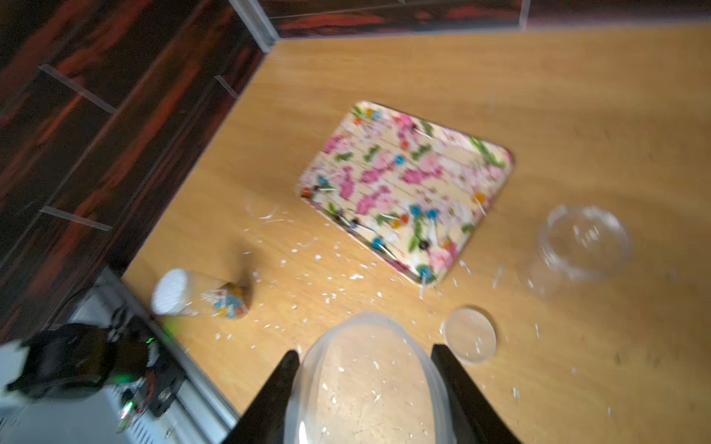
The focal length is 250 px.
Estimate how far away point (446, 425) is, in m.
0.075
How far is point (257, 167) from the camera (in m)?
0.543
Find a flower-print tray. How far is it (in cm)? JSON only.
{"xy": [401, 179], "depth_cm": 39.4}
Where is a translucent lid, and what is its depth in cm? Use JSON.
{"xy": [369, 390], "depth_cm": 8.8}
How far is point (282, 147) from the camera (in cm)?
53.7
